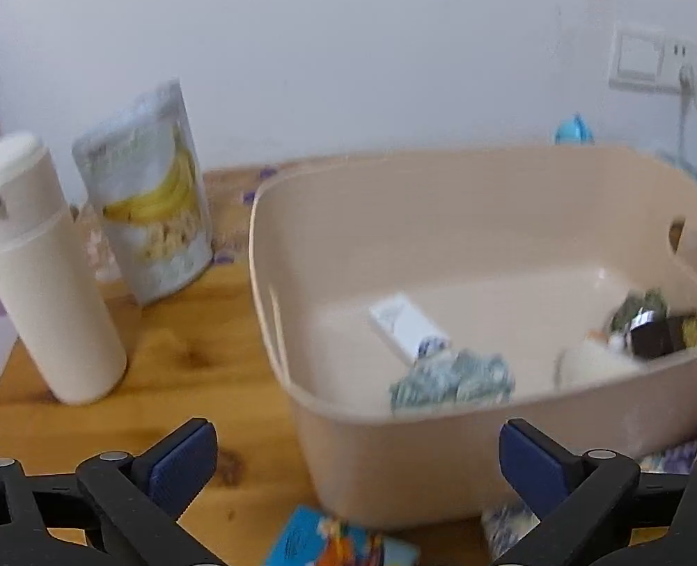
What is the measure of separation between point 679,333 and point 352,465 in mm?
207

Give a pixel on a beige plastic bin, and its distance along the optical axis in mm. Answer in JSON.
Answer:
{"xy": [430, 464], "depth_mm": 185}

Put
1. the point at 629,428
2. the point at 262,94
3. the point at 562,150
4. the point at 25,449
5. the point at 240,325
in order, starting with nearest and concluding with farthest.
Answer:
the point at 629,428
the point at 25,449
the point at 562,150
the point at 240,325
the point at 262,94

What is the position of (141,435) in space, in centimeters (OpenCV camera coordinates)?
(-12.9, 9.4, 29.7)

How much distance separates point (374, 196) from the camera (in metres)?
0.330

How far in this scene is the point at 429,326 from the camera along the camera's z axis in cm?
34.1

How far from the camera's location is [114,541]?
0.074 m

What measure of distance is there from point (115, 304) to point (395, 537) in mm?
293

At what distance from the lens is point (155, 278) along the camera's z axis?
1.288 ft

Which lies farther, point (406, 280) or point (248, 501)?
point (406, 280)

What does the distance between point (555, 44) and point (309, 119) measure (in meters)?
0.313

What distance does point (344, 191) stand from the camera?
0.322m

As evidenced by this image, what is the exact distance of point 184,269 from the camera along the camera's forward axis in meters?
0.408

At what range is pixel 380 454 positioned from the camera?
0.177 m

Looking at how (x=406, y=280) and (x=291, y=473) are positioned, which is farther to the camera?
(x=406, y=280)

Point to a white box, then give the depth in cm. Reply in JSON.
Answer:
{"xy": [403, 324], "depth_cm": 34.4}

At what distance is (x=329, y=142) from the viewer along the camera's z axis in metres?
0.592

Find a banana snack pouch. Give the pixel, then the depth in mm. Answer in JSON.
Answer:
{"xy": [156, 202], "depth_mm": 376}

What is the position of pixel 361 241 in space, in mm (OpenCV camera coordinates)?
(9, -27, 346)

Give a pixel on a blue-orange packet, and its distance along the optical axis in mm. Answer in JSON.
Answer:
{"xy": [340, 546], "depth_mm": 217}

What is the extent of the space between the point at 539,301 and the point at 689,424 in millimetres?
159

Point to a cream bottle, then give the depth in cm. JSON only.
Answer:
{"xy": [37, 271], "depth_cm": 25.2}
